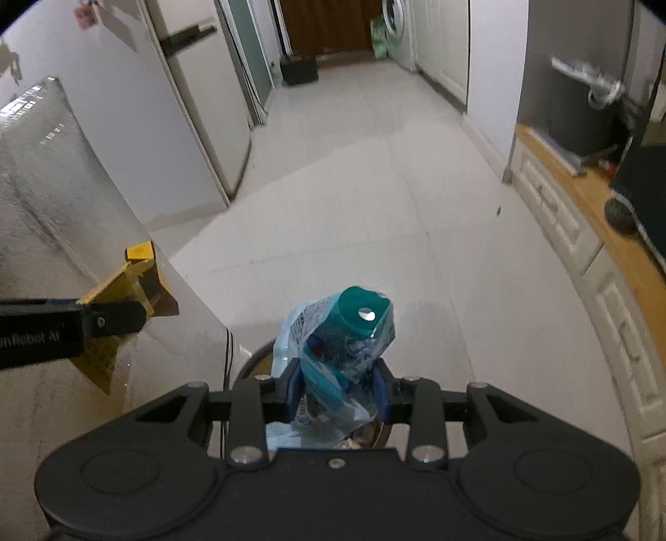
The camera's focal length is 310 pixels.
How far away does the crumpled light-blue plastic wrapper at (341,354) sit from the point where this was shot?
133 millimeters
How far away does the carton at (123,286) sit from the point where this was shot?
156 millimeters
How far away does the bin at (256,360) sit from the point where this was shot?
482 millimeters
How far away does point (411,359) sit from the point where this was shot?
707 millimeters
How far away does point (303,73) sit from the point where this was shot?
1824 millimeters
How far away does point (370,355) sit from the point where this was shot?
133 millimeters
